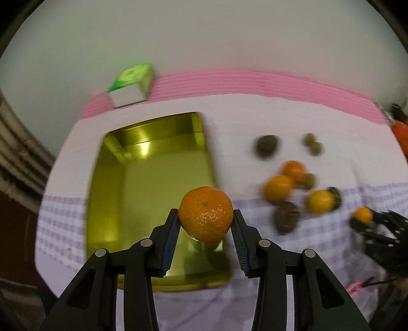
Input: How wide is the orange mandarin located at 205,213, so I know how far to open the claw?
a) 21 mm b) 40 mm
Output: b
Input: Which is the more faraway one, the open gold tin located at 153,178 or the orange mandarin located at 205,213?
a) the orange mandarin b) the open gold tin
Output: b
